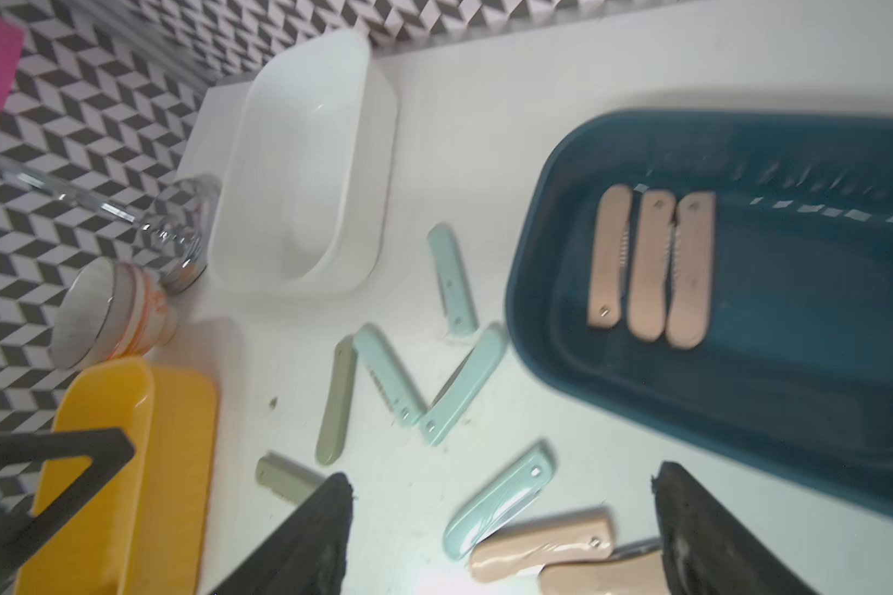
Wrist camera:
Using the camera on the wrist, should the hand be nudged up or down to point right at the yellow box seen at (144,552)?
down
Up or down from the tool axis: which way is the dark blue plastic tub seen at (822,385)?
down
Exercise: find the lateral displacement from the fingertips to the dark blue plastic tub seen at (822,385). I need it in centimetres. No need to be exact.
19 right
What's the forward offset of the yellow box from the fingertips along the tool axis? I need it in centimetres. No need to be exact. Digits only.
11
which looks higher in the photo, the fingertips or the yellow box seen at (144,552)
the fingertips
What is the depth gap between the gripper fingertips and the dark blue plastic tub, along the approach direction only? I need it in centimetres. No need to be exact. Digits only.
10
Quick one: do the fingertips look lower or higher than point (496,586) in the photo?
higher
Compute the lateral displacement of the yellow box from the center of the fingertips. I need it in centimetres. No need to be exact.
27 left
